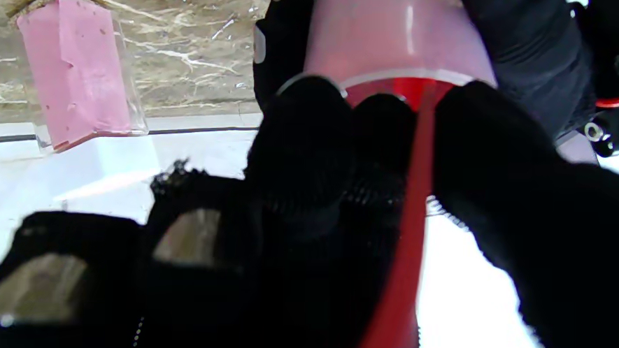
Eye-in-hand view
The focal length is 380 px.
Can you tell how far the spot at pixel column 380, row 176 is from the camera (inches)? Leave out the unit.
3.3

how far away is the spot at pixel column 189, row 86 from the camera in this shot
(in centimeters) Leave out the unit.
52.8

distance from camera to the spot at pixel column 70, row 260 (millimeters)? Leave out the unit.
58

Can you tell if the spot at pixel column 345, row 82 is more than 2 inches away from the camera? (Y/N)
Y

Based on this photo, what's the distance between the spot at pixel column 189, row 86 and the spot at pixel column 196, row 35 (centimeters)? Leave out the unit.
16.7

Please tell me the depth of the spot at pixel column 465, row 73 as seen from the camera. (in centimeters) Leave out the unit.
10.4

